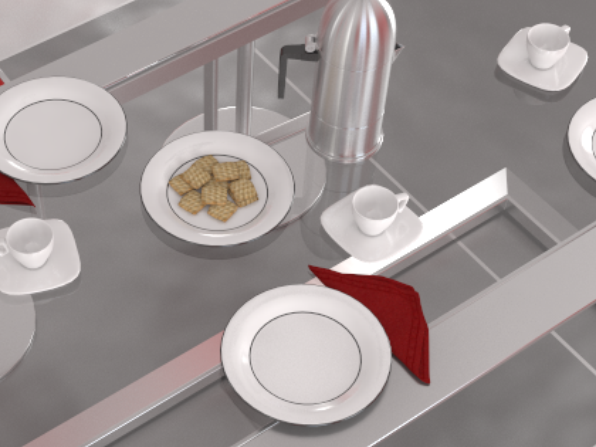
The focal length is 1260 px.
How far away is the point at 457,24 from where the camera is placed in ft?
6.63

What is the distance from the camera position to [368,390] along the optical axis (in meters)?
1.55

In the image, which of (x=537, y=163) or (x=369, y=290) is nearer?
(x=369, y=290)

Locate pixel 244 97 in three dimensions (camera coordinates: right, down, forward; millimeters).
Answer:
(-80, -188, 1891)

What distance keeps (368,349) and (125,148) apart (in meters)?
0.48

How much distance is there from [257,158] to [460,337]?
396 millimetres

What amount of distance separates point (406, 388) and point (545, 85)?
58cm

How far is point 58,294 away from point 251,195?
1.00 feet

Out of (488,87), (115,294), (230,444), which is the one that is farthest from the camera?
(488,87)

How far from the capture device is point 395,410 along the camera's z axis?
5.10ft

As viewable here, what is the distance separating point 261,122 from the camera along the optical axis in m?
1.86

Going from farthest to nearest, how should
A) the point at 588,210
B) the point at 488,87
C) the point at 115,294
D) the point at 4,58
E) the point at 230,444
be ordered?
the point at 4,58 → the point at 488,87 → the point at 588,210 → the point at 115,294 → the point at 230,444

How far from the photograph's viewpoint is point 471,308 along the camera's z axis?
1.66 m

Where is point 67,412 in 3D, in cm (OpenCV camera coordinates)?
(-28, 23, 152)

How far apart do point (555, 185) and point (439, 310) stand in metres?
0.29

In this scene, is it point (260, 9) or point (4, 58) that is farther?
point (4, 58)

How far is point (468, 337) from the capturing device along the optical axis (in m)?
1.63

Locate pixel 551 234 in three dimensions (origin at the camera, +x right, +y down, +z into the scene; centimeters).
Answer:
(34, 2, 175)

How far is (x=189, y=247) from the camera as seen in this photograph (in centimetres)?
170

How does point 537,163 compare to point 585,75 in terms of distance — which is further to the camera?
point 585,75

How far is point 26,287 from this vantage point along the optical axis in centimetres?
162

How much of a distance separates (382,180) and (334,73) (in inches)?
7.3

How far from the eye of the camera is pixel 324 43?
1.68 m
